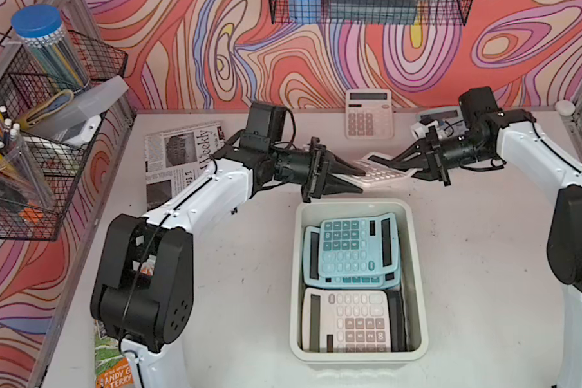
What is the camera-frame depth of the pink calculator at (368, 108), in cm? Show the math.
Real size ≈ 12.4 cm
Edge pixels: (344, 108), (393, 108)
Apparent size = 393 - 344 = 49 px
Focal length ≈ 470 px
Depth = focal length · real size / apparent size = 470 · 12.4 / 49 = 118.9 cm
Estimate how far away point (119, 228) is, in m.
0.51
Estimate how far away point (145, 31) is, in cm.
108.0
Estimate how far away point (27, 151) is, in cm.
66.8
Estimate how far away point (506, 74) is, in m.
1.19
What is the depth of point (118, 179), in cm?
110.0
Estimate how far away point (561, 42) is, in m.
1.12
